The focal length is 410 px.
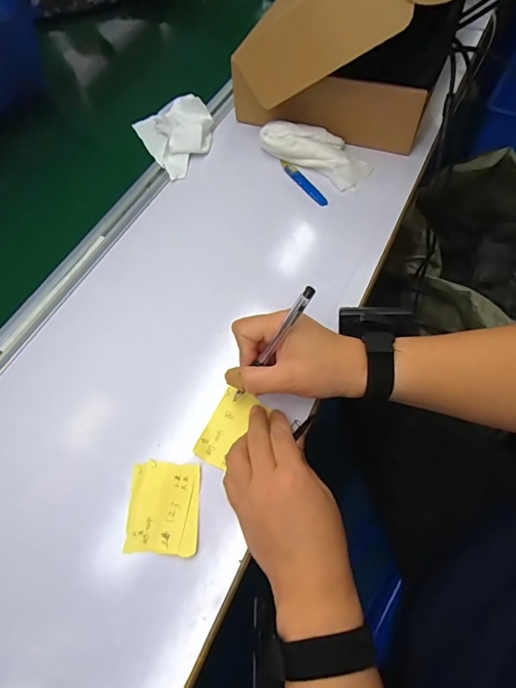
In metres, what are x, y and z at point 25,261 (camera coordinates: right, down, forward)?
(-0.500, -0.178, 0.891)

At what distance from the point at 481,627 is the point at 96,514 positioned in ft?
1.570

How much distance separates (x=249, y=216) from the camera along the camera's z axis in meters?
0.545

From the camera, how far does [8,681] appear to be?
407mm

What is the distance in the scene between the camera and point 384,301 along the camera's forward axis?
794mm

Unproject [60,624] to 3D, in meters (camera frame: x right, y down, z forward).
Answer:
(-0.225, 0.320, 0.471)

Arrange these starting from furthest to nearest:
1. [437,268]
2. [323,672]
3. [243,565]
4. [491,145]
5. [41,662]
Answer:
[491,145] → [437,268] → [41,662] → [243,565] → [323,672]

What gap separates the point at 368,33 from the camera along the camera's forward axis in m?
0.444

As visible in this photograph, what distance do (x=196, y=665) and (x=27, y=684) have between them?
0.808 feet

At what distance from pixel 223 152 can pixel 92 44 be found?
773 mm

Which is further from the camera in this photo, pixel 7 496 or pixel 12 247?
pixel 12 247

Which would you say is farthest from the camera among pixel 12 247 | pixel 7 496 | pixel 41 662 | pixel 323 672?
pixel 12 247

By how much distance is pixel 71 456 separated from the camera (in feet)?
1.889

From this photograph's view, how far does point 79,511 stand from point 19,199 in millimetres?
634

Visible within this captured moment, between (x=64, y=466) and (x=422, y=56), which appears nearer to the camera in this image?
(x=422, y=56)

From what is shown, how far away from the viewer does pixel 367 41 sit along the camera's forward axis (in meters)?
0.451

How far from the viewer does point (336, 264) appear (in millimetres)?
553

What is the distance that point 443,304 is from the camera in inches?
28.76

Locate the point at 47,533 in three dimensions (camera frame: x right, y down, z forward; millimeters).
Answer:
(-268, 242, 526)

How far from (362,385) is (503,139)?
120.5 cm

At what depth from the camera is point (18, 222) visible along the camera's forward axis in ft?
2.792

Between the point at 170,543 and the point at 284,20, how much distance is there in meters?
0.572

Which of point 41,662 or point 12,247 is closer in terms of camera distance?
point 41,662
